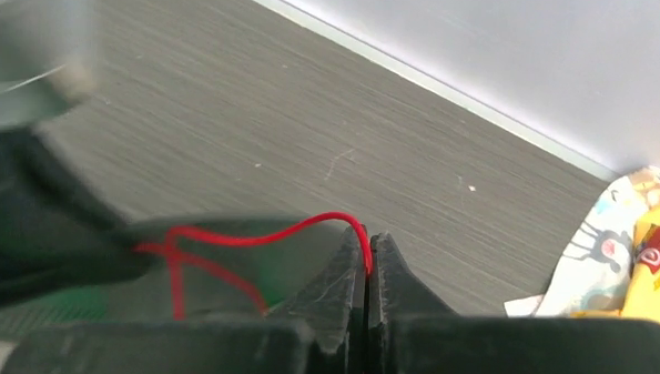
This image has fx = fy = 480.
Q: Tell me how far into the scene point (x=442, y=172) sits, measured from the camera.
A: 0.593 m
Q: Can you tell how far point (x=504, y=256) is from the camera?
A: 0.556 m
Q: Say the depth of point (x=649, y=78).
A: 0.505 m
